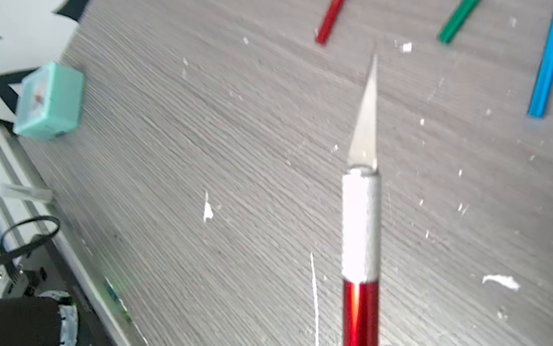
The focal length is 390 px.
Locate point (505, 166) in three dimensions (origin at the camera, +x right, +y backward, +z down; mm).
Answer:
(115, -175, -2)

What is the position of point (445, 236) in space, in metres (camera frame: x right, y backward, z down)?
(0.088, -0.190, 0.031)

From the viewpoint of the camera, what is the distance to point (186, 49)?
14.44 inches

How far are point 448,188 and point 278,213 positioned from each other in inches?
4.49

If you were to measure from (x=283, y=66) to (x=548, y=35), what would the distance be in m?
0.177

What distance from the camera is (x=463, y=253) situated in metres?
0.182

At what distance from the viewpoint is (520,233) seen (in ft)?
0.546

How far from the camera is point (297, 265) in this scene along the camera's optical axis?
9.74 inches

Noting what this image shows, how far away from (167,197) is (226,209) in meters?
0.068

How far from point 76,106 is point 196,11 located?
17.5cm

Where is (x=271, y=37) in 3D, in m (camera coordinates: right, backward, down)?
(-0.002, -0.301, -0.097)

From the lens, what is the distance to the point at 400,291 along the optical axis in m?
0.201

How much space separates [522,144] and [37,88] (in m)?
0.470

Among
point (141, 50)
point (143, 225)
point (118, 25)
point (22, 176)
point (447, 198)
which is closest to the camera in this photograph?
point (447, 198)

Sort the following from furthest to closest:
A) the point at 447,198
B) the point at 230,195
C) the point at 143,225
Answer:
1. the point at 143,225
2. the point at 230,195
3. the point at 447,198

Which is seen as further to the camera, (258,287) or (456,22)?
(258,287)

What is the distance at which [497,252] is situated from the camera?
0.172 m

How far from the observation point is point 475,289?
17.6 cm

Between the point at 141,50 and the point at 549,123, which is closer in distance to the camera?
the point at 549,123

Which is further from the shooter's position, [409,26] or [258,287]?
[258,287]

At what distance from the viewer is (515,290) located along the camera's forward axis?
0.164 m

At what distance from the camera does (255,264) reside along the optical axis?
26.9cm

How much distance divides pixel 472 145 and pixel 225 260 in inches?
7.13
